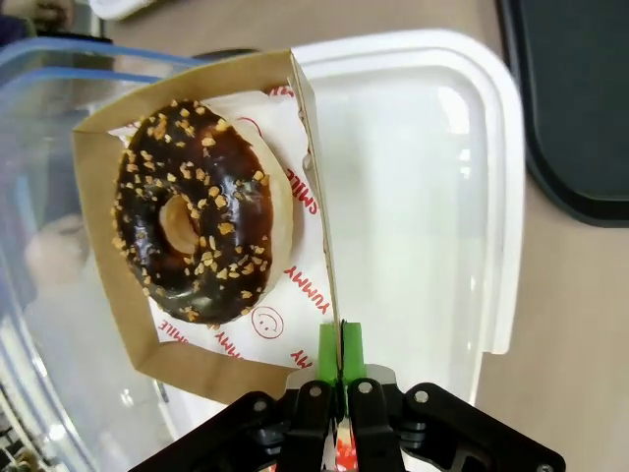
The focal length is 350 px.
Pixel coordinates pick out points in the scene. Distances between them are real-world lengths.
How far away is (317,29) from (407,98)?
0.240ft

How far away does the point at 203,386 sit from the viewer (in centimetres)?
18.3

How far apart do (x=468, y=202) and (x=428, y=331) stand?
0.291 feet

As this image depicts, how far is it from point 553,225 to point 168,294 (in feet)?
0.697

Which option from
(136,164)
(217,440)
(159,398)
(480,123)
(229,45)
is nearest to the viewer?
(217,440)

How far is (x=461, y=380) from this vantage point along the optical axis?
0.732 ft

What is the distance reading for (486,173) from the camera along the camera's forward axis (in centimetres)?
16.9

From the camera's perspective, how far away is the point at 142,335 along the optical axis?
197mm

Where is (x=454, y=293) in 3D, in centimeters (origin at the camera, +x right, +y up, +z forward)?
(8.3, -2.4, 21.0)

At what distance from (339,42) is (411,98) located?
5.1 centimetres

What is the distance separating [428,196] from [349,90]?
0.251 feet

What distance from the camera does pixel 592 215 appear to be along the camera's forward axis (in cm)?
16.5

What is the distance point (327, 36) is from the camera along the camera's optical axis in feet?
0.627

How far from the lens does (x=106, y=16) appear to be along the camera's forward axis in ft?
0.676

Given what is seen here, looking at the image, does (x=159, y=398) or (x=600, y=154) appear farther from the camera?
(x=159, y=398)

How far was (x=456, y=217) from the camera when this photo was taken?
7.70 inches

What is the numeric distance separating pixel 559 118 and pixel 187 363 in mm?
260

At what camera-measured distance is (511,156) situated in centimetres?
15.7

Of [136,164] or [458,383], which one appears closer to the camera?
[136,164]

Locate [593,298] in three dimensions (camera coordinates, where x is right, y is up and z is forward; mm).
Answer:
(178, -29, 184)

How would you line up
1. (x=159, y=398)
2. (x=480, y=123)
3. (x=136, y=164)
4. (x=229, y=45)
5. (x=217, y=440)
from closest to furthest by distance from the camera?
(x=217, y=440)
(x=136, y=164)
(x=480, y=123)
(x=229, y=45)
(x=159, y=398)

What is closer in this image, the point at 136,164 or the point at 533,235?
the point at 136,164

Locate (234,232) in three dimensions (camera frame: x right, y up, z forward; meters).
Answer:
(-0.031, 0.008, 0.125)
